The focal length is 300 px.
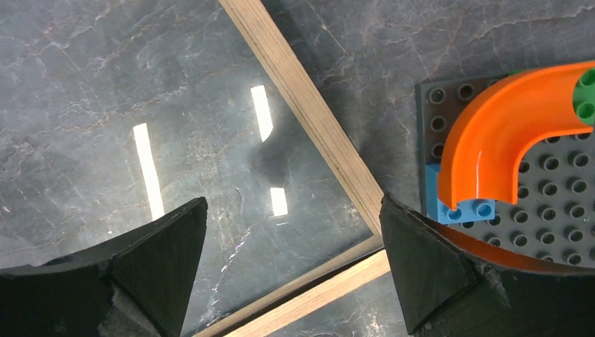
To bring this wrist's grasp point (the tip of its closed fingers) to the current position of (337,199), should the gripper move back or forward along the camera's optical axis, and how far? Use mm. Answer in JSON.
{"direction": "forward", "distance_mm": 53}

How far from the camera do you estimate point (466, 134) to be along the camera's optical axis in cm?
14.3

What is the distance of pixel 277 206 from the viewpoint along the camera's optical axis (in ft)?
0.679

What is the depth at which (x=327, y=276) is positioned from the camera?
20.3 centimetres

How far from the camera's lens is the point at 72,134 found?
0.675 feet

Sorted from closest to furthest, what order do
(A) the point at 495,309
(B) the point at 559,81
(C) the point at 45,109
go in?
(A) the point at 495,309
(B) the point at 559,81
(C) the point at 45,109

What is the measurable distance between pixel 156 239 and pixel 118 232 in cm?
15.5

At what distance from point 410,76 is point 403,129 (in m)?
0.032

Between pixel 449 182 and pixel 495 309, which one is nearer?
pixel 495 309

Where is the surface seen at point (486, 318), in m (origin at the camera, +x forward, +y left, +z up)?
(0.066, -0.042, -0.033)

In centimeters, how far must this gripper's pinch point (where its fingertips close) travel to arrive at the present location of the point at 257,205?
6.4

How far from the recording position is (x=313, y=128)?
179 millimetres

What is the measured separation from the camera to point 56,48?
19.3 centimetres

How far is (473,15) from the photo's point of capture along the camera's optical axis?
0.173 metres

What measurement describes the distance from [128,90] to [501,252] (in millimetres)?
214

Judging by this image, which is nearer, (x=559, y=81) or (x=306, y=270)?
(x=559, y=81)

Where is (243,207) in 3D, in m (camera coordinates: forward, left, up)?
(0.209, 0.036, -0.026)

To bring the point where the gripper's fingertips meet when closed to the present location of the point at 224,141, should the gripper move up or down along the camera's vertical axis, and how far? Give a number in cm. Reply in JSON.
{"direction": "up", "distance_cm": 3.5}

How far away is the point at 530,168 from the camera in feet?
0.575

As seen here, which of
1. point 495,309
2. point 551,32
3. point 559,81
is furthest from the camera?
point 551,32

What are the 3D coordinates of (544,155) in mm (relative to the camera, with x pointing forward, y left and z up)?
(174, -144, 8)

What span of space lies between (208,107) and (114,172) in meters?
0.083

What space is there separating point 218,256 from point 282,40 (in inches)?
5.99

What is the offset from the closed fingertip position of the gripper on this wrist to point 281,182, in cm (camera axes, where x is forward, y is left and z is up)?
(5.4, 0.8, 0.8)

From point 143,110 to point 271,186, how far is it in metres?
0.098

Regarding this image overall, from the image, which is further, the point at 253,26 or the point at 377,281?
the point at 377,281

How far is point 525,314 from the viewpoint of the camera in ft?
0.185
